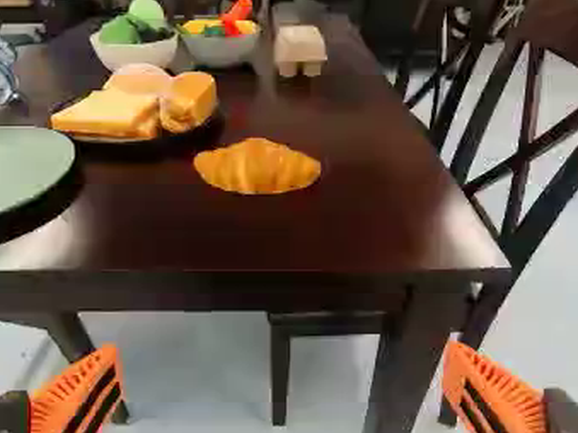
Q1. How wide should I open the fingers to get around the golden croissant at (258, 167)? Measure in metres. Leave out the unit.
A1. 0.060

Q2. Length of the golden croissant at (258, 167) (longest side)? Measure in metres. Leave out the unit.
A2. 0.145

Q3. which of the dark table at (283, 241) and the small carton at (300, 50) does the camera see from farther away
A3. small carton

